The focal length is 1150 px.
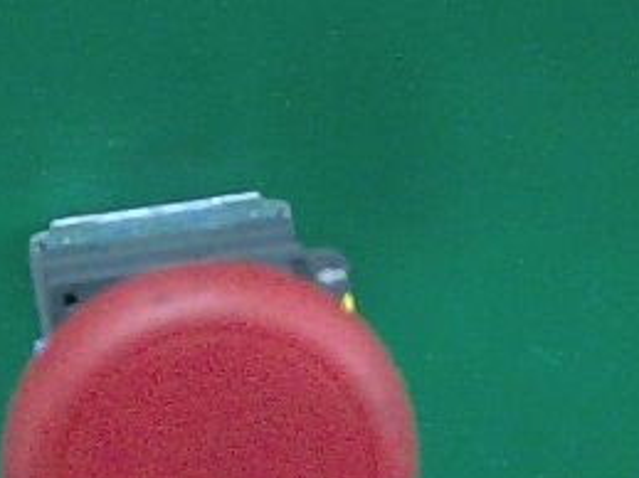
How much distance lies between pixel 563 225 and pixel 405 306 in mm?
27

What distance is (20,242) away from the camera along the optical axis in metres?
0.168

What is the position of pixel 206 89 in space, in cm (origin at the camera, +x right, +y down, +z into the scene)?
(-1.7, -2.2, 16.8)

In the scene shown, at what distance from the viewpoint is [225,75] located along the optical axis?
0.168 meters

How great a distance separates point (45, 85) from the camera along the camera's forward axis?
0.164 metres

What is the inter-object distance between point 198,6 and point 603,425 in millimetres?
91

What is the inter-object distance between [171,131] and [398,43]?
0.036 meters

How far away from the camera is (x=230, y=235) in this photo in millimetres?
165

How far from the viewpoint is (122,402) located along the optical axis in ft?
0.411

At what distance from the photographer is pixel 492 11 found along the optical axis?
17.3cm

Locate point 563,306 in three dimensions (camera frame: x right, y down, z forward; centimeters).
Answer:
(3.7, 1.0, 18.3)

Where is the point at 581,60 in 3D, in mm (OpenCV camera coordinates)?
(39, -27, 177)

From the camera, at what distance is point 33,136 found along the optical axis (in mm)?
165

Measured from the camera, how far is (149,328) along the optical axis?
0.125 m

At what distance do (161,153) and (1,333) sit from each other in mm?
37

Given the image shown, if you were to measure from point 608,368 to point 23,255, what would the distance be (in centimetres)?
9.2

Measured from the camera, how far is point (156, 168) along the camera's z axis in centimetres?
16.9

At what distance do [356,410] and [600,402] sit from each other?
69 millimetres
